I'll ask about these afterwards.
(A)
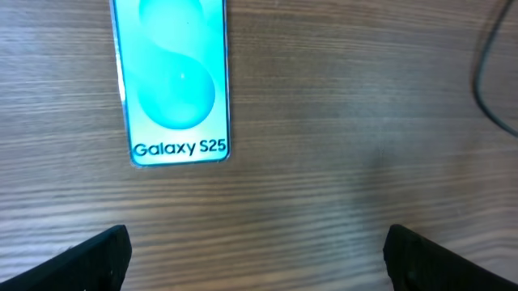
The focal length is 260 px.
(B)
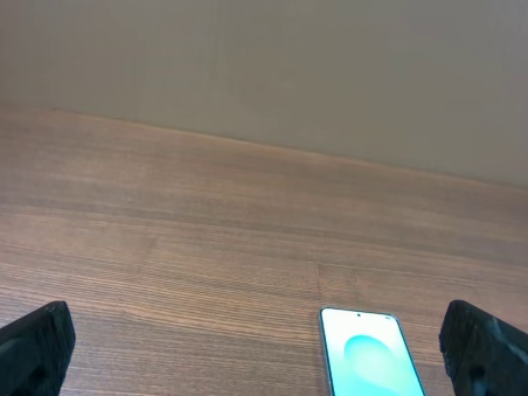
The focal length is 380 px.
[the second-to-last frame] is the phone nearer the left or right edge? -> left
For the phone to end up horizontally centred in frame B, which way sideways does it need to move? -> left
